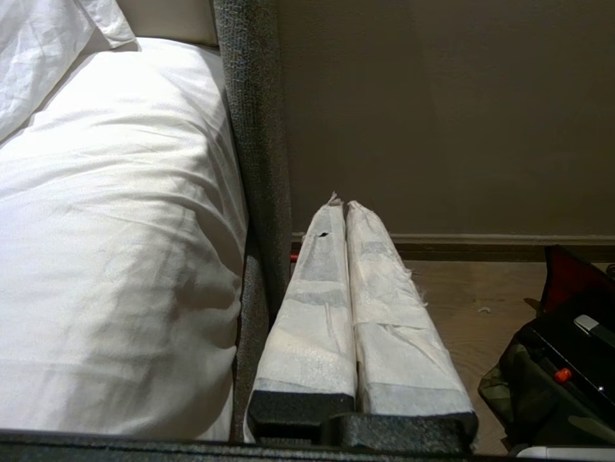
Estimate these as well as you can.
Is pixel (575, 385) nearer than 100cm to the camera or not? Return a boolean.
true
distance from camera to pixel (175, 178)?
35.8cm
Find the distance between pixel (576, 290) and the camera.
78.7cm
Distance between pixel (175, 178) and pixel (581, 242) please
97.0cm
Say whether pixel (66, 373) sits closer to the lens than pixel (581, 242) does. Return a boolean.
true
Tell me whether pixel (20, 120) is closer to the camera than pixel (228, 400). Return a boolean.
true
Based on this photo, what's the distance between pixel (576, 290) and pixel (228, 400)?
70.0cm
